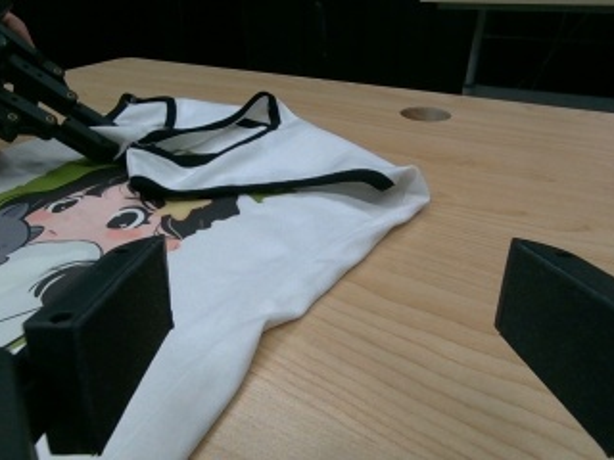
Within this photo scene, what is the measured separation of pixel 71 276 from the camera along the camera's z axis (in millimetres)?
203

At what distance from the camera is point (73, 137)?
296mm

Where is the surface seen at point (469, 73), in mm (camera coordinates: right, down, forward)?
(657, -635, 1705)

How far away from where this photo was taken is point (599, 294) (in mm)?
75

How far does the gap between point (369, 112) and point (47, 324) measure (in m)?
0.407

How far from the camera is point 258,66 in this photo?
1597 mm

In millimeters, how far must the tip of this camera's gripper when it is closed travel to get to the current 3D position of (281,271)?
95

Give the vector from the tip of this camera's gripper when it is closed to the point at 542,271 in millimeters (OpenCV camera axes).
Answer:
(44, 2, -23)

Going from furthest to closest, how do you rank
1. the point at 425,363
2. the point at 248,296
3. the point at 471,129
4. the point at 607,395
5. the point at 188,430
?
the point at 471,129 > the point at 248,296 > the point at 425,363 > the point at 188,430 > the point at 607,395

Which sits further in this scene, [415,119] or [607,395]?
[415,119]

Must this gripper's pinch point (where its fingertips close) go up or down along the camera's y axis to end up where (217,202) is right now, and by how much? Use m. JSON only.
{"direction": "up", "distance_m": 0.024}

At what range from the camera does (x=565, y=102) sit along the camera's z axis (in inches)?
64.63

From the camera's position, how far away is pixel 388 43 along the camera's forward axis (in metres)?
1.790

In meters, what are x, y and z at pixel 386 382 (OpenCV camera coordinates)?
(0.029, 0.056, 0.155)

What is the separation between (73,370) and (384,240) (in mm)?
190

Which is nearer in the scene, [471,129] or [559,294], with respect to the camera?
[559,294]

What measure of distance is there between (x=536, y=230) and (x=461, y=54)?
172.2 centimetres

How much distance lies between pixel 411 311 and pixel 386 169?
103mm

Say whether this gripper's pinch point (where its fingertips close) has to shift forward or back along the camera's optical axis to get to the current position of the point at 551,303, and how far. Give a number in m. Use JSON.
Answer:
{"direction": "back", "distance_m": 0.026}

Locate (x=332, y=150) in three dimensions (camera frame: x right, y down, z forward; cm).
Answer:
(1.9, -5.7, 30.2)

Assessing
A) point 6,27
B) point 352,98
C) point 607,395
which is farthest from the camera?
point 352,98

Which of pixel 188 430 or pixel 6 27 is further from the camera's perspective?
pixel 6 27

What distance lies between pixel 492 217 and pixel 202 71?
494mm

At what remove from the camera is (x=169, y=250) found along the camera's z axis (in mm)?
222

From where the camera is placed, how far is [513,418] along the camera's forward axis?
14.3 centimetres

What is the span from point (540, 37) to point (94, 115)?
1825 mm

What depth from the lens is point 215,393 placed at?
146mm
